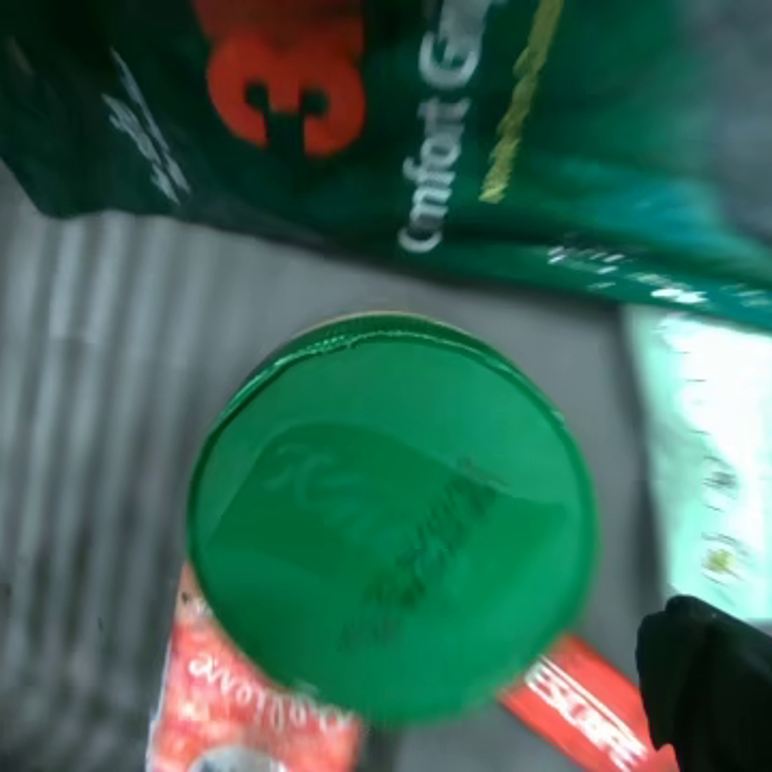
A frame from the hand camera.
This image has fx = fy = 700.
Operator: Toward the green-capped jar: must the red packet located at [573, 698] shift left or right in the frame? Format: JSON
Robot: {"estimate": "left"}
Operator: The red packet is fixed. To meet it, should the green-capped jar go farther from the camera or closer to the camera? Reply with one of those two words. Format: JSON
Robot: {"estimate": "farther"}
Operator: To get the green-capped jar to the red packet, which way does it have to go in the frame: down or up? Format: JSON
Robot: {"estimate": "down"}
